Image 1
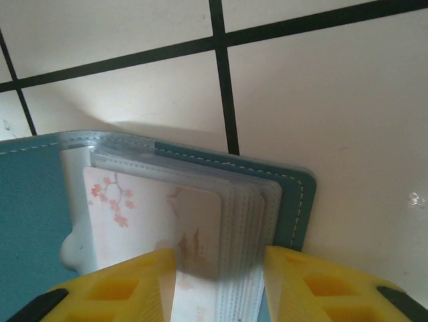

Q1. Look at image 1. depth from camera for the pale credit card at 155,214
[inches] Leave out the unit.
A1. 4

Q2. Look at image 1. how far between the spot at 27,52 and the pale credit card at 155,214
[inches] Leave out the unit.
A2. 3

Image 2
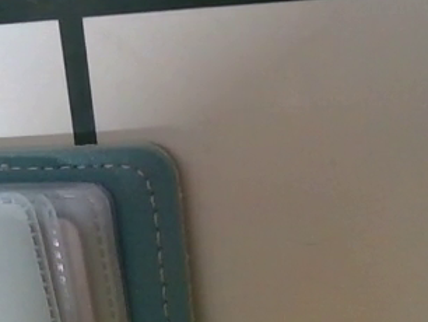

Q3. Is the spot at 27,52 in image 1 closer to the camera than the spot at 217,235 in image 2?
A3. no

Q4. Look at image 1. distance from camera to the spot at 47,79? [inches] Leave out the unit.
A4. 4

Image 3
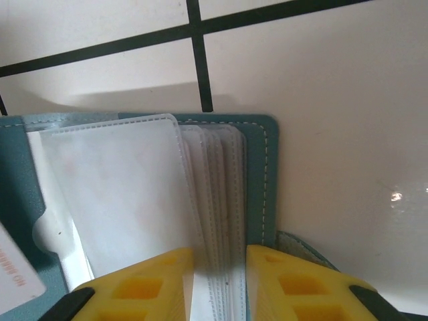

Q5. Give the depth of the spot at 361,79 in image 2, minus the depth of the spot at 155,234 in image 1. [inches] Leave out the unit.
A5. -1

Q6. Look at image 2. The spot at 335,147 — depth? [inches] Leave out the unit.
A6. 3

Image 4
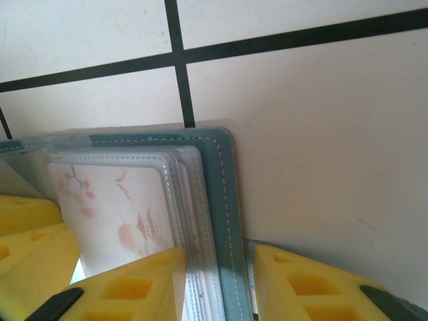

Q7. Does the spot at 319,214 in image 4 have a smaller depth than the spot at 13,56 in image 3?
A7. yes

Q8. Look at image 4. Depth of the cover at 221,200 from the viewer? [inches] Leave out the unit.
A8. 3

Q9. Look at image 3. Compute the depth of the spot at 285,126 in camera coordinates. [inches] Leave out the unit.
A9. 3

